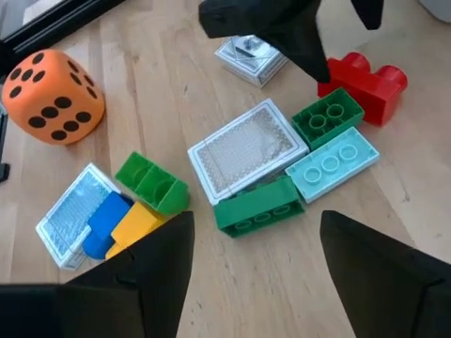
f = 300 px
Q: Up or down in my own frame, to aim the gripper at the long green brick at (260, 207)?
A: down
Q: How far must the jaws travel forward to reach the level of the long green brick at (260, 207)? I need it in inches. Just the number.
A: 3.9
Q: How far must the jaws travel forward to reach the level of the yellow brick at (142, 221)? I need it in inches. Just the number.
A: 5.0
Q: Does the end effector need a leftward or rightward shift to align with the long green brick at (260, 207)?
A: right
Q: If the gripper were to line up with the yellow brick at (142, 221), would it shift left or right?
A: left
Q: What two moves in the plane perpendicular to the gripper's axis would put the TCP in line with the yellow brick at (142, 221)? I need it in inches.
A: left: 3.2, down: 2.9
